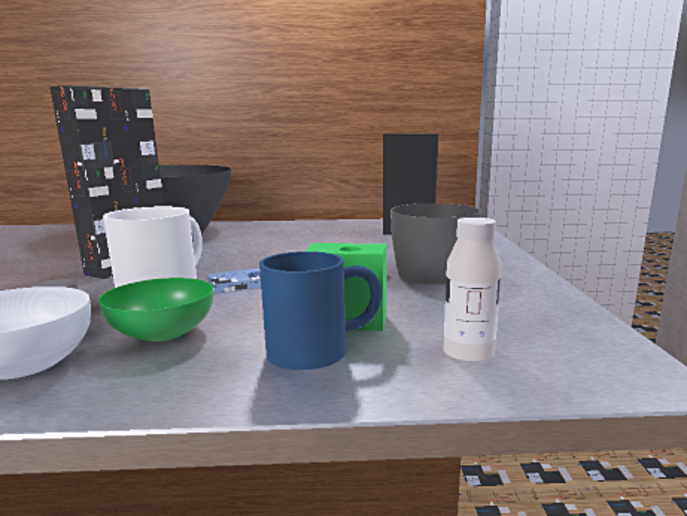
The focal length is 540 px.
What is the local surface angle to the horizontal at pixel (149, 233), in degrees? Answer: about 90 degrees
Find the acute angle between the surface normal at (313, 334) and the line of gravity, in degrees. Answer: about 90 degrees
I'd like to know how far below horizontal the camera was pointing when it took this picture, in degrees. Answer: about 14 degrees
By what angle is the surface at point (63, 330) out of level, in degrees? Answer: about 82 degrees
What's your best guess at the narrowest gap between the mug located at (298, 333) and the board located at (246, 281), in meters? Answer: about 0.172 m
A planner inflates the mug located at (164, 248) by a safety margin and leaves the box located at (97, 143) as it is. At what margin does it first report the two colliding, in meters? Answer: about 0.078 m
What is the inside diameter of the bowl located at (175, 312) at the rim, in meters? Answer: about 0.097 m
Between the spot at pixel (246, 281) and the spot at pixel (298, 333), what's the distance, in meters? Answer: about 0.238 m
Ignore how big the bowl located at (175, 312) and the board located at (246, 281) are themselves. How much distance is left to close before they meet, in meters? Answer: about 0.078 m
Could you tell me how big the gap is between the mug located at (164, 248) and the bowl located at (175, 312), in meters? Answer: about 0.026 m
